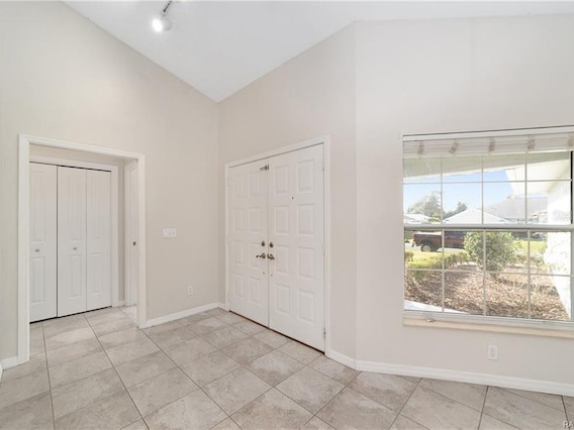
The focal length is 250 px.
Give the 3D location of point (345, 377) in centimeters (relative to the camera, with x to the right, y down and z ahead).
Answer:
(49, 136, 212)

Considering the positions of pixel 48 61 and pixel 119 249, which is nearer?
pixel 48 61

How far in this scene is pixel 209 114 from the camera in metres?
3.73

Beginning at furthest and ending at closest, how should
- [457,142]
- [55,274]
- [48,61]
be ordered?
[55,274]
[48,61]
[457,142]

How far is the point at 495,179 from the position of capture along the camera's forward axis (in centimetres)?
209

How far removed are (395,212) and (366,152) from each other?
1.87 ft

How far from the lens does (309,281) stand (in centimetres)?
261

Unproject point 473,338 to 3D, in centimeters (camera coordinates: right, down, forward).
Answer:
(149, 99, 202)

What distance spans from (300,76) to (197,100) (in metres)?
1.69

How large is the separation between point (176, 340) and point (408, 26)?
12.3 ft

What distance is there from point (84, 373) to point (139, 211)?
1.69 metres

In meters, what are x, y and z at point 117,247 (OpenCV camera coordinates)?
(-2.55, 0.50, 3.85)

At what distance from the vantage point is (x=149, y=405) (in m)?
1.82

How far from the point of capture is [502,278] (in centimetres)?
209

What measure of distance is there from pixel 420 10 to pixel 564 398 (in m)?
3.13

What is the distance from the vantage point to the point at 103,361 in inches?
93.8

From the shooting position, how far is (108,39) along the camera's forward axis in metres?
2.91

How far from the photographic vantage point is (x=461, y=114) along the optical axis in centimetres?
202

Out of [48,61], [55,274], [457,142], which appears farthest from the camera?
[55,274]

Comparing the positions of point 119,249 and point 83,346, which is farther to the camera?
point 119,249

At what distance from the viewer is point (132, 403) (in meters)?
1.85

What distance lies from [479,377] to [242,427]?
1847 millimetres

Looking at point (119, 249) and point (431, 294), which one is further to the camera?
point (119, 249)
